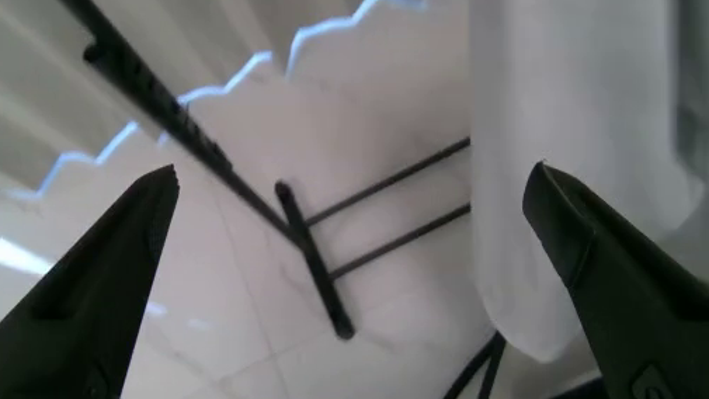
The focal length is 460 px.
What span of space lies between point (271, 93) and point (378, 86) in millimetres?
296

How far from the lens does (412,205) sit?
1.066m

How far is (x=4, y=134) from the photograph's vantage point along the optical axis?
1.111 m

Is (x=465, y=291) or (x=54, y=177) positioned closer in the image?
(x=465, y=291)

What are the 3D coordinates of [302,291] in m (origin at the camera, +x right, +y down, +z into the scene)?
(-0.120, 0.209, 1.038)

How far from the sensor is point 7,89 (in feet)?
3.274

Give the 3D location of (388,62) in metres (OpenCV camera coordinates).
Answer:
(0.087, -0.364, 1.219)

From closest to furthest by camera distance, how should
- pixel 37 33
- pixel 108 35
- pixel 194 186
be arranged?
pixel 108 35 < pixel 37 33 < pixel 194 186

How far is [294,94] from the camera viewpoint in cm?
123.7

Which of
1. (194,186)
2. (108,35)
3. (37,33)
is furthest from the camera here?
(194,186)

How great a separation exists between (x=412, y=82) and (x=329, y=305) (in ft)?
1.971

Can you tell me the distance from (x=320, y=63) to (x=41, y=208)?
906mm

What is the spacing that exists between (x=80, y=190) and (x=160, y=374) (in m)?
0.595

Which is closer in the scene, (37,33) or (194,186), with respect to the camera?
(37,33)

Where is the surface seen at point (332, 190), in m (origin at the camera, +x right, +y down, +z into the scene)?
(-0.057, -0.023, 1.117)

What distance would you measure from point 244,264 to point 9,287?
2.261 feet

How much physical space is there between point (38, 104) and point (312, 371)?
0.932m

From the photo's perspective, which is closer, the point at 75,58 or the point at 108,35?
the point at 108,35

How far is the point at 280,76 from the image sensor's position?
49.89 inches

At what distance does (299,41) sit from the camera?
4.235ft

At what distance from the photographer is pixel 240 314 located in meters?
1.041

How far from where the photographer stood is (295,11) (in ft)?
3.972

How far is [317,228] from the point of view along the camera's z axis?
3.564 ft
